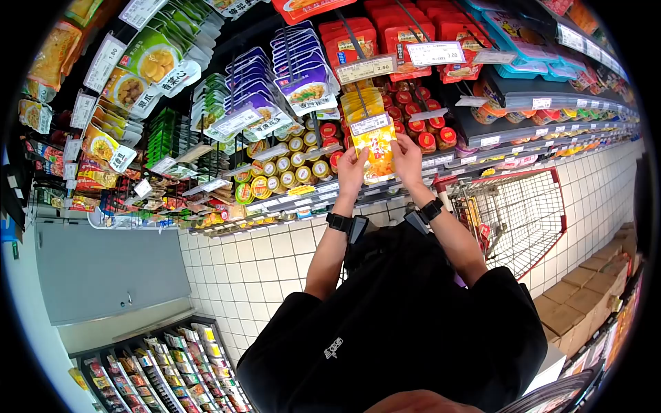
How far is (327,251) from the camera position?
48.7 cm

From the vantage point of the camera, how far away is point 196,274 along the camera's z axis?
2037 millimetres

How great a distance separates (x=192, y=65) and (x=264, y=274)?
1808mm

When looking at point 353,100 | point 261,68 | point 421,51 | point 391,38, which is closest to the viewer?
point 421,51

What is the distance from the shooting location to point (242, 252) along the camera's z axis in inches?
75.19

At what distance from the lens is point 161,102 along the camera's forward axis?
50.0 centimetres

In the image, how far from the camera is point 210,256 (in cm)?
198.7

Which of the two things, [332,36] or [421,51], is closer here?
[421,51]

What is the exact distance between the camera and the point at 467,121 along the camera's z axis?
23.75 inches

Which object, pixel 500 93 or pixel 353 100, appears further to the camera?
pixel 353 100

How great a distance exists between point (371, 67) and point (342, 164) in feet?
0.864

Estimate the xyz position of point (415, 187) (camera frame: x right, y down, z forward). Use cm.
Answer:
(20.5, -4.2, 46.0)

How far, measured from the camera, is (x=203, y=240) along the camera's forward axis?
202.5 centimetres

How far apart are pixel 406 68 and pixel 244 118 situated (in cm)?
38.0

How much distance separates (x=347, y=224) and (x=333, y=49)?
1.318 feet

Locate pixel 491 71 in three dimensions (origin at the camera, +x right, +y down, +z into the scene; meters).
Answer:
(0.407, -0.330, 0.322)

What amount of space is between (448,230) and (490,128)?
506mm

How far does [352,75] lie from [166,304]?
8.714ft

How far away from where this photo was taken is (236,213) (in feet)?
4.656

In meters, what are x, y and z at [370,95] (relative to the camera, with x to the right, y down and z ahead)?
(0.121, -0.303, 0.519)

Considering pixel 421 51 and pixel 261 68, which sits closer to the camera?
pixel 421 51

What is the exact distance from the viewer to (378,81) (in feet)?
2.278

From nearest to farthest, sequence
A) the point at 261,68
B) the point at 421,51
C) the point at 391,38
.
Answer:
the point at 421,51 → the point at 391,38 → the point at 261,68
